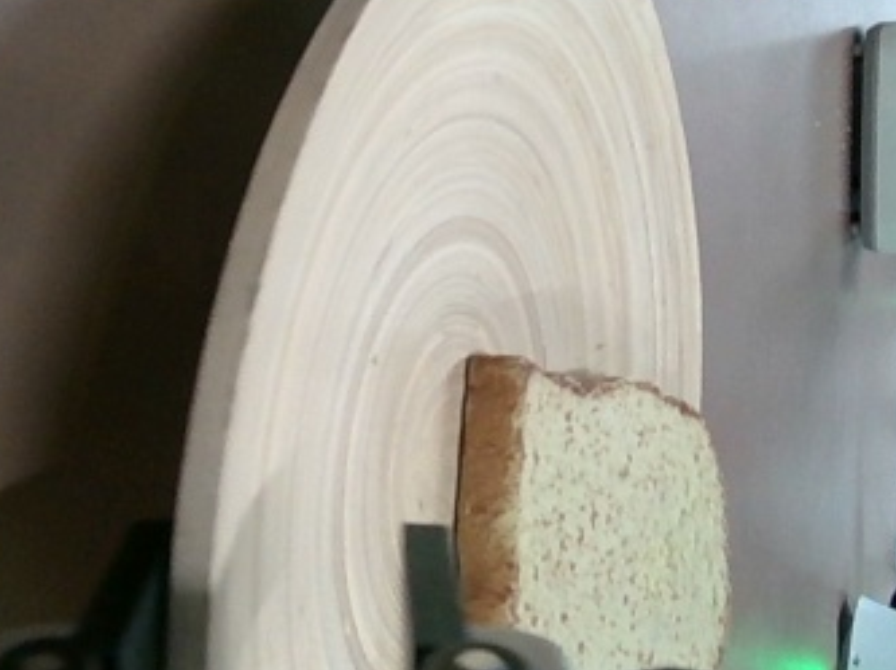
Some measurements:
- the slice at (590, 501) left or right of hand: right
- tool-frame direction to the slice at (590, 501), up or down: down
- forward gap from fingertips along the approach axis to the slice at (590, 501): 142 millimetres
